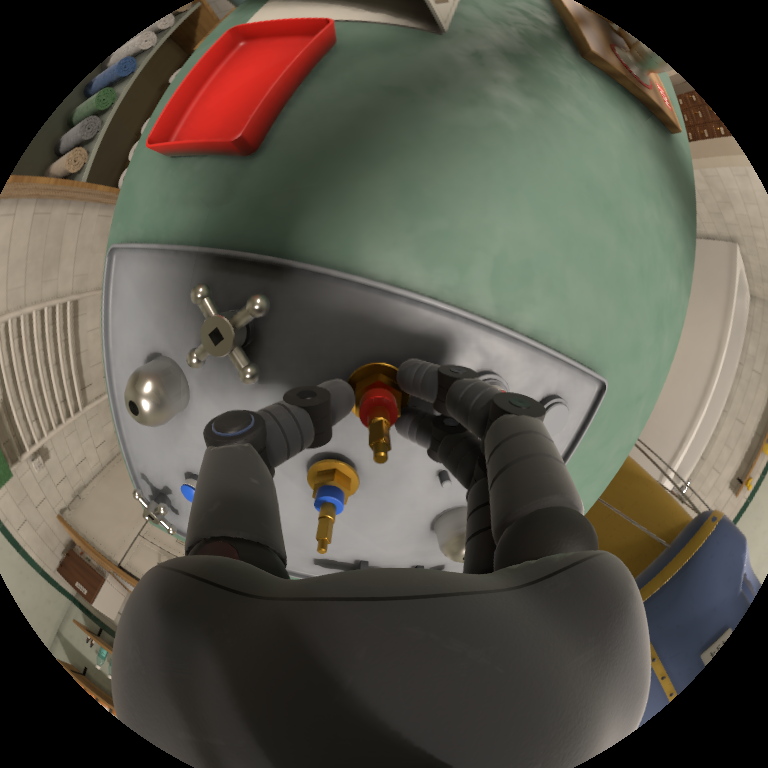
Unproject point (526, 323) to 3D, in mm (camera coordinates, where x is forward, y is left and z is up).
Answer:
(162, -102, 43)

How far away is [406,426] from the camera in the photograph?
0.148 meters

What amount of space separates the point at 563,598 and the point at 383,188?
18.6 centimetres

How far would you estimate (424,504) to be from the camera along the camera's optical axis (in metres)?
0.215

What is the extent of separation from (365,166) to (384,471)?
21.9cm

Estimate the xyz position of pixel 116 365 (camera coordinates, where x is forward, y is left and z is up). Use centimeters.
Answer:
(15.1, 25.6, 1.8)

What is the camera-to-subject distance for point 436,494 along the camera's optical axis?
0.691 feet

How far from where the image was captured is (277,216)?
0.425 ft

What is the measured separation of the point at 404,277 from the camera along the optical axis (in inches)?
5.88

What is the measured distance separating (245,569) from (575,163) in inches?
11.32

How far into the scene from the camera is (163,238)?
0.123 meters

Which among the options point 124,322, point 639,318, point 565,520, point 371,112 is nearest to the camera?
point 565,520

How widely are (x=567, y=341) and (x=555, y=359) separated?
0.022 meters

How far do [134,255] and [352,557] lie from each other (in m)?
0.367

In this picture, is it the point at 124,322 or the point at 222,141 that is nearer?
the point at 222,141

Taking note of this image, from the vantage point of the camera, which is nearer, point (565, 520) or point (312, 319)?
point (565, 520)

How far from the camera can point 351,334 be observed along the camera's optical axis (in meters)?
0.156

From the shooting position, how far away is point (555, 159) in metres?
0.112

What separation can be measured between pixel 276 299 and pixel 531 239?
17.6 centimetres

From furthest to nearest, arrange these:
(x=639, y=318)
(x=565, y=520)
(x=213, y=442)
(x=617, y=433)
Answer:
(x=617, y=433) → (x=639, y=318) → (x=213, y=442) → (x=565, y=520)

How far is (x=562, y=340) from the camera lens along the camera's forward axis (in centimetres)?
16.8

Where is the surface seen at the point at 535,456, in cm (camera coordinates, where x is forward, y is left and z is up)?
(6.0, -4.1, -2.0)
